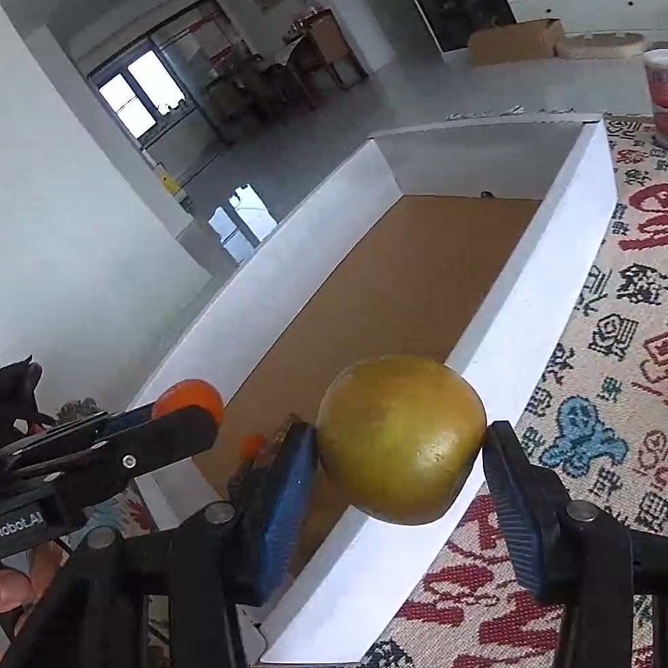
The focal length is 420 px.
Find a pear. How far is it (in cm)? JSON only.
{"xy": [402, 439], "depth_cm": 10.6}
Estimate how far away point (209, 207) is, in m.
3.15
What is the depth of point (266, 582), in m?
0.06
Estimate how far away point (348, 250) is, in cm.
53.4
